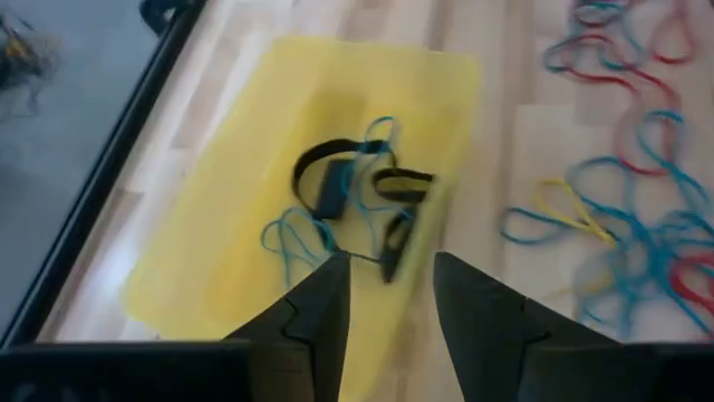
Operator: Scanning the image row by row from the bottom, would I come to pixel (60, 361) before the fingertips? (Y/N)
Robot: Y.
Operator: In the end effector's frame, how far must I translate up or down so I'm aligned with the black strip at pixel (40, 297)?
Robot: Move 14.6 centimetres down.
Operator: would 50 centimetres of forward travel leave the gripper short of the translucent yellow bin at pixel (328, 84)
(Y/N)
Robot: N
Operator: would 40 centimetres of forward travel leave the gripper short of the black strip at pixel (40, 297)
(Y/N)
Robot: N
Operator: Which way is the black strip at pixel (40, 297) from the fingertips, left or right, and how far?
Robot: It comes to 31.7 centimetres left.
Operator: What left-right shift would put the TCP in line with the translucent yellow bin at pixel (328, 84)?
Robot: Best guess: 4.2 centimetres left.
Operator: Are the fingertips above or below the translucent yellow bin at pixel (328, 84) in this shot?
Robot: In the shot, the fingertips are below the translucent yellow bin at pixel (328, 84).
